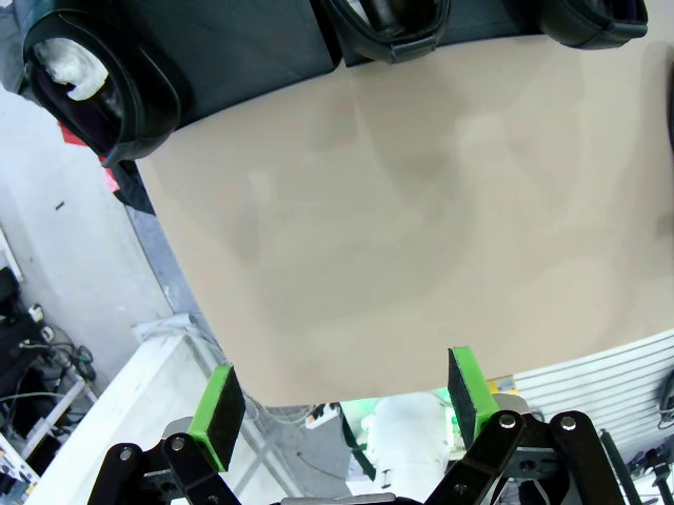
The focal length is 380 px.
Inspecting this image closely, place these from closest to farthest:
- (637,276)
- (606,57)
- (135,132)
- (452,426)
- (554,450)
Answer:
(554,450) → (135,132) → (606,57) → (637,276) → (452,426)

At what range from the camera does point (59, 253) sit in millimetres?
1610

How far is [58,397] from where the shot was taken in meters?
1.89

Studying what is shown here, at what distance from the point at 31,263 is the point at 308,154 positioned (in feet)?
7.19

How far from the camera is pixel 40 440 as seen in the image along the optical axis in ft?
5.44

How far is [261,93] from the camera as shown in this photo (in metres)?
0.28

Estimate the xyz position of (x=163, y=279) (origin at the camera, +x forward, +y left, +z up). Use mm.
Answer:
(1557, 776, -93)

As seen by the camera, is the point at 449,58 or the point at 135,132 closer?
the point at 135,132

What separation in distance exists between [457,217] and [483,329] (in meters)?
0.14

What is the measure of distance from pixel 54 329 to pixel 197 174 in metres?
2.27

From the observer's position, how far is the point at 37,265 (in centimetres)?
167.4

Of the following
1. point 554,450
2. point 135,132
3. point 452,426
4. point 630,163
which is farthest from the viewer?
point 452,426

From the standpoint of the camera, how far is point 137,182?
790 millimetres

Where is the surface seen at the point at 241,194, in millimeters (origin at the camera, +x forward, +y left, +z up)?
(382, 102, 66)

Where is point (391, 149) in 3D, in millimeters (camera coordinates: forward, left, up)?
(345, -47, 101)

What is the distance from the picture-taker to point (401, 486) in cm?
48.2

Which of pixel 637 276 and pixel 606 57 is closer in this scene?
pixel 606 57

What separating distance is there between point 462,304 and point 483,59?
0.26 meters

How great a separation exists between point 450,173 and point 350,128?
4.05 inches

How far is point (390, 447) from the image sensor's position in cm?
55.9

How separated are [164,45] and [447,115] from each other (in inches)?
9.91

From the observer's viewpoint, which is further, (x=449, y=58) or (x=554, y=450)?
(x=449, y=58)

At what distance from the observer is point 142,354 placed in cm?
159.8
